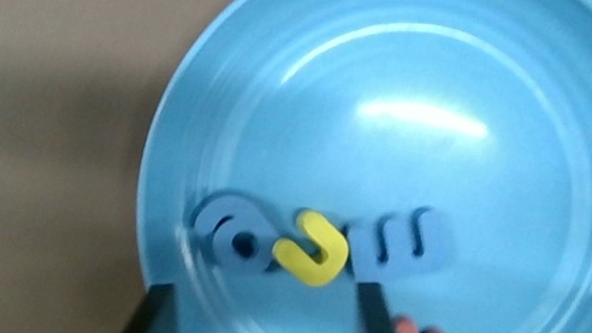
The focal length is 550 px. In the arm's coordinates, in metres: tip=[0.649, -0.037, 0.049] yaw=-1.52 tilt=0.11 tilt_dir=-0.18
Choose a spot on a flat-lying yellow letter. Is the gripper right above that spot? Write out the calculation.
Flat-lying yellow letter: pixel (333, 257)
Spot straight below the gripper: (269, 265)
Error right in the image ≈ 0.024 m
Error up in the image ≈ 0.004 m
Image right, in the arm's axes = (cos(yaw), sin(yaw)) = (cos(-1.52), sin(-1.52)) = (0.051, -0.999)
Image up, in the arm's axes = (-sin(yaw), cos(yaw)) = (0.999, 0.051)
Move = error right · image right + error up · image up = 0.024 · (0.051, -0.999) + 0.004 · (0.999, 0.051) = (0.005, -0.024) m
New position = tip + move = (0.649, -0.037) + (0.005, -0.024) = (0.654, -0.061) m
Length of the move = √(0.005² + (-0.024)²) = 0.025 m
Lined up (within 0.02 m)? 0.025 ≥ 0.02, so no
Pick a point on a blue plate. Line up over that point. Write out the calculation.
Blue plate: pixel (524, 48)
Spot straight below the gripper: (269, 265)
Error right in the image ≈ 0.099 m
Error up in the image ≈ 0.080 m
Image right, in the arm's axes = (cos(yaw), sin(yaw)) = (cos(-1.52), sin(-1.52)) = (0.051, -0.999)
Image up, in the arm's axes = (-sin(yaw), cos(yaw)) = (0.999, 0.051)
Move = error right · image right + error up · image up = 0.099 · (0.051, -0.999) + 0.080 · (0.999, 0.051) = (0.085, -0.095) m
New position = tip + move = (0.649, -0.037) + (0.085, -0.095) = (0.734, -0.132) m
Length of the move = √(0.085² + (-0.095)²) = 0.127 m
Lined up already (within 0.02 m)? 0.127 ≥ 0.02, so no
